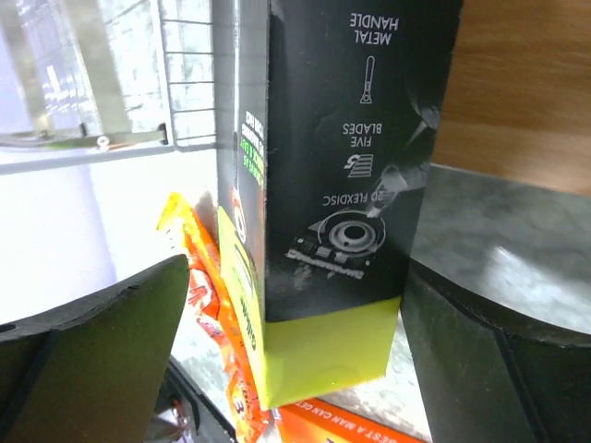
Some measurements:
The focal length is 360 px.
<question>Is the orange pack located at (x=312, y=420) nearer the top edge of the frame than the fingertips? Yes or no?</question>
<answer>no</answer>
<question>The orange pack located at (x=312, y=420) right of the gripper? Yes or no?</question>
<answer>yes</answer>
